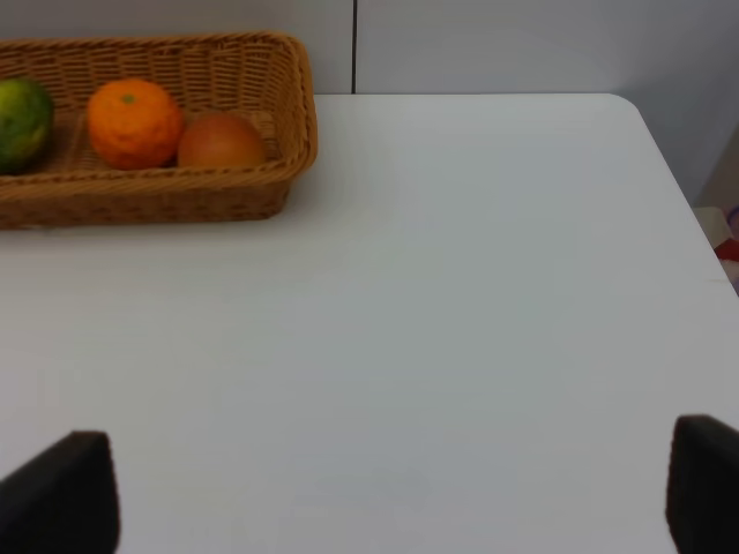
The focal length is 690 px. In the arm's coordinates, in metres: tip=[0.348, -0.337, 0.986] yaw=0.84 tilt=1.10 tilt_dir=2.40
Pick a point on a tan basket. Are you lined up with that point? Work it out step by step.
Tan basket: at (163, 191)
Where the gripper would land if lowered vertically: below the picture
Error right in the picture ≈ -0.137 m
Error up in the picture ≈ 0.301 m
Picture right, in the arm's axes = (cos(yaw), sin(yaw)) = (cos(0.84), sin(0.84)) = (0.667, 0.745)
Picture up, in the arm's axes = (-sin(yaw), cos(yaw)) = (-0.745, 0.667)
Move = error right · picture right + error up · picture up = -0.137 · (0.667, 0.745) + 0.301 · (-0.745, 0.667) = (-0.316, 0.099) m
New position = tip + move = (0.348, -0.337) + (-0.316, 0.099) = (0.032, -0.238) m
Distance to move = √((-0.316)² + 0.099²) = 0.331 m
Lined up (within 0.02 m)? 0.331 ≥ 0.02, so no
